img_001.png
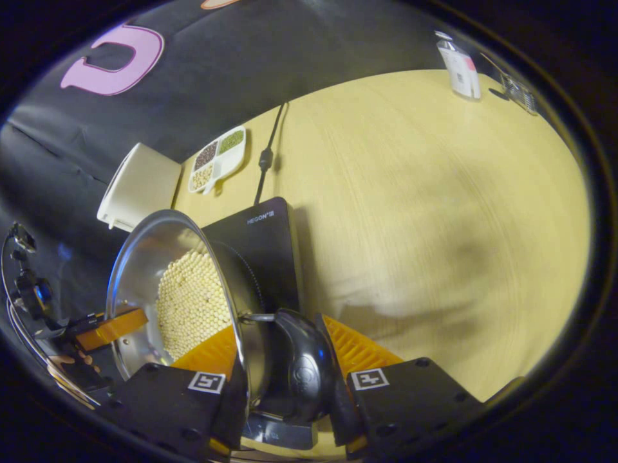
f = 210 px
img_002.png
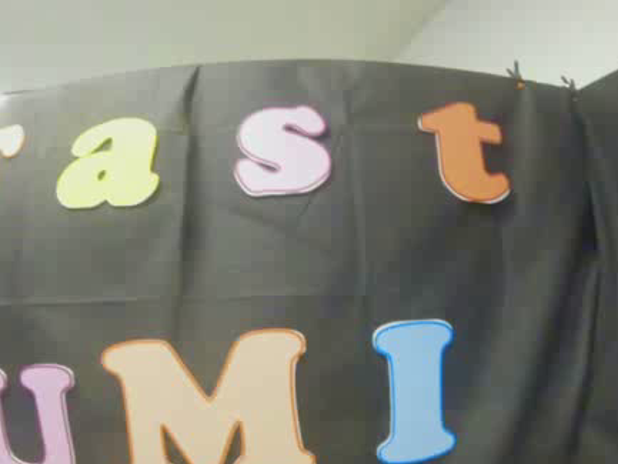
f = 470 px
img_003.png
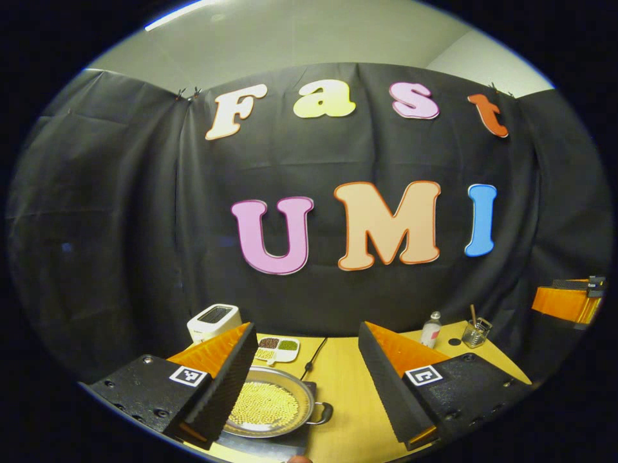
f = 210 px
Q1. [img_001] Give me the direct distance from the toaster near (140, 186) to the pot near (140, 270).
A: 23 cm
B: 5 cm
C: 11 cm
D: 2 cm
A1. A

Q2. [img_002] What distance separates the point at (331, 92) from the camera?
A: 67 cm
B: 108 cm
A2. B

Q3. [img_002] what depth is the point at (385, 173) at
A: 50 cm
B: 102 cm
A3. B

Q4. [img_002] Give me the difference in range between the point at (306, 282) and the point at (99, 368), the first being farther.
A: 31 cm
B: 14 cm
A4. B

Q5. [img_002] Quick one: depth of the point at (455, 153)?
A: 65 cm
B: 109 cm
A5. B

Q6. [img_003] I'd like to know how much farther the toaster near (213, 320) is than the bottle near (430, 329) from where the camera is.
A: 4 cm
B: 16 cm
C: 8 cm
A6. C

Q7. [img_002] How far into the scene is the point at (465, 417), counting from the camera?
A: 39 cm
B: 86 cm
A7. B

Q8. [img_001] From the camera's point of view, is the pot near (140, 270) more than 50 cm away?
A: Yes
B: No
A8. B

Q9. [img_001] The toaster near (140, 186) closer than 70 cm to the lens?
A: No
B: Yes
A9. B

